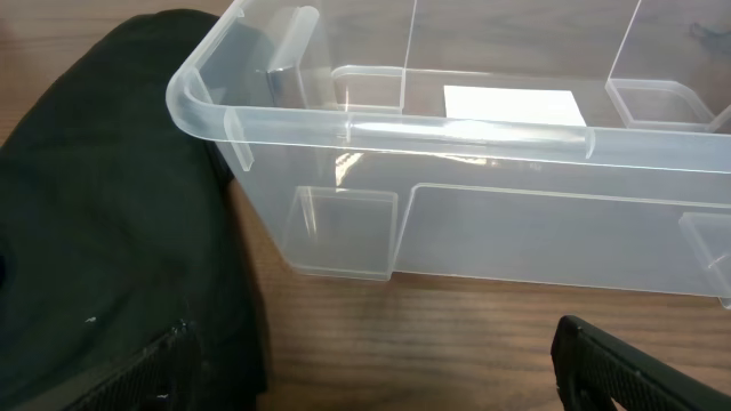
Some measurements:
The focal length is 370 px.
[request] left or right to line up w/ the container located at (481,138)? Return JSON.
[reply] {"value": "right"}
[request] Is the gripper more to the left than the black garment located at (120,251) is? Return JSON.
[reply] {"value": false}
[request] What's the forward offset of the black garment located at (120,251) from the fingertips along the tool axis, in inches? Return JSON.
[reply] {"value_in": 5}
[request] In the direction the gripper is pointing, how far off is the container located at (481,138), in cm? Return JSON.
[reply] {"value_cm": 4}
